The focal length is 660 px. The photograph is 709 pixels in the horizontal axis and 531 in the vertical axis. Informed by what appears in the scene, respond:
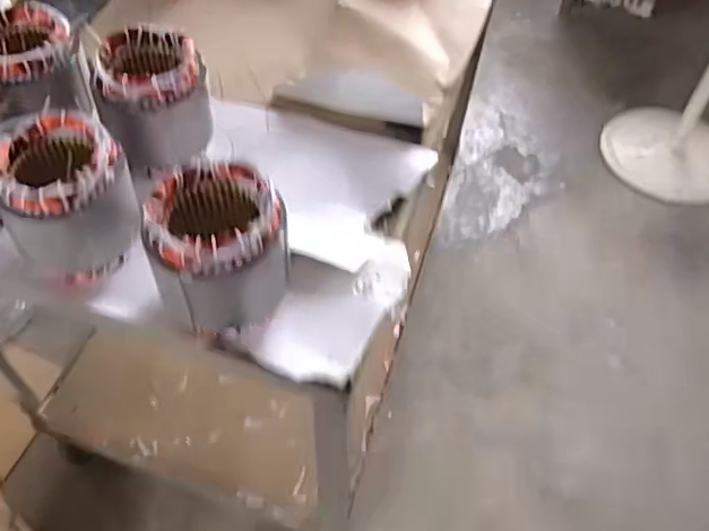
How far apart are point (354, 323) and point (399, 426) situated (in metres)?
0.906

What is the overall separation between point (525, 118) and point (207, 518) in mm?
1712

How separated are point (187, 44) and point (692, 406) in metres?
1.470

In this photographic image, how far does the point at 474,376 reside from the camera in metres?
1.787

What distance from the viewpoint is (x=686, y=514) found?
5.089 feet

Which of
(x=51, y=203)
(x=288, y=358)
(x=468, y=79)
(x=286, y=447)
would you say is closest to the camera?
(x=51, y=203)

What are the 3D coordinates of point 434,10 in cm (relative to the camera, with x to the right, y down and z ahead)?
(14.2, -46.5, 120.7)

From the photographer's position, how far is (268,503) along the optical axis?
4.272ft

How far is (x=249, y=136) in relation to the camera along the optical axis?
93.1cm

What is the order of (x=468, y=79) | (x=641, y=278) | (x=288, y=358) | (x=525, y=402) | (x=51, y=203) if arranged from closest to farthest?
1. (x=51, y=203)
2. (x=288, y=358)
3. (x=468, y=79)
4. (x=525, y=402)
5. (x=641, y=278)

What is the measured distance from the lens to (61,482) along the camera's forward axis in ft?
4.531

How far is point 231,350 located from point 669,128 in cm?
201.4

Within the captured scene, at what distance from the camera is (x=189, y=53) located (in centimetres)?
84.1

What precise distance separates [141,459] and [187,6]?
35.28 inches

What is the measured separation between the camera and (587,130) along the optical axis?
2375 millimetres

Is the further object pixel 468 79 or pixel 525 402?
pixel 525 402

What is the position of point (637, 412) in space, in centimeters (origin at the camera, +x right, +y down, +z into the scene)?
(65.7, 34.5, 168.1)

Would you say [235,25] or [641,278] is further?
[641,278]

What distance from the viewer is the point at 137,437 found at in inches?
54.09

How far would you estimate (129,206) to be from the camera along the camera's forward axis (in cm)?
77.9

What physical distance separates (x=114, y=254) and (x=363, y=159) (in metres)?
0.369

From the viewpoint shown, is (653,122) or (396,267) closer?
(396,267)

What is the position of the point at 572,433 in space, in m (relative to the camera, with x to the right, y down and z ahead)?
(0.514, 0.399, 1.690)
